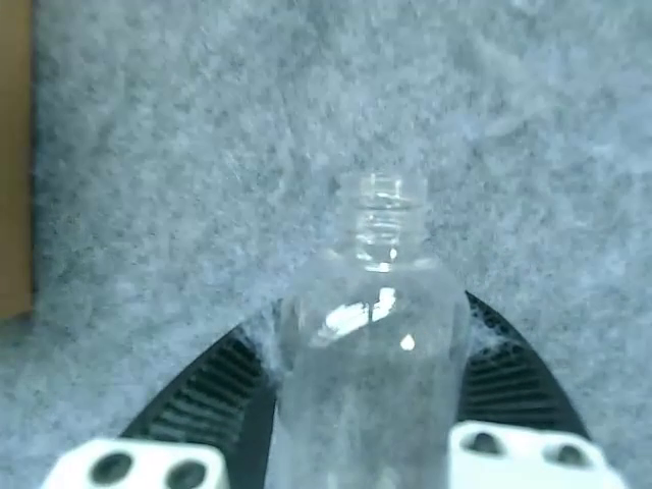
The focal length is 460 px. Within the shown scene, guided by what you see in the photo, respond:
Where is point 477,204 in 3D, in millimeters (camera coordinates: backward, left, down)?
(-121, -40, -11)

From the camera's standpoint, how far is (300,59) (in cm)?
12.3

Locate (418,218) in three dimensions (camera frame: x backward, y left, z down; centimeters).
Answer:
(-12.3, -2.5, -0.7)

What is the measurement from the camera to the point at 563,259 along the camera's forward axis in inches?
4.73

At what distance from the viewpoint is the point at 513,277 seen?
0.403 ft

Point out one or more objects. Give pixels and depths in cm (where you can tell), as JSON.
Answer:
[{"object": "clear bottle", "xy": [374, 290]}, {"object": "box", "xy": [12, 153], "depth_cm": 13.0}]

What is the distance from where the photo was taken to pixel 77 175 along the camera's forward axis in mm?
138

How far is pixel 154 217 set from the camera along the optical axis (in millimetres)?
137

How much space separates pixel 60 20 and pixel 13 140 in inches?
1.46

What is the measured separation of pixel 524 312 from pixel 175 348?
0.336ft

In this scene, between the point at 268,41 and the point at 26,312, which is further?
the point at 26,312

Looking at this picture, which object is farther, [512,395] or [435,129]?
[435,129]

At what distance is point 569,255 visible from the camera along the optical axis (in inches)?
4.71

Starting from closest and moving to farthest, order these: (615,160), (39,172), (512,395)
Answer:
1. (512,395)
2. (615,160)
3. (39,172)

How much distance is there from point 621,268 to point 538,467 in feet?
0.23

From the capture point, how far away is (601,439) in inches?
4.99

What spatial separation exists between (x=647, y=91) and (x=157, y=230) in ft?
0.44

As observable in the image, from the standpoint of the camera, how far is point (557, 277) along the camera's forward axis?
0.397 feet
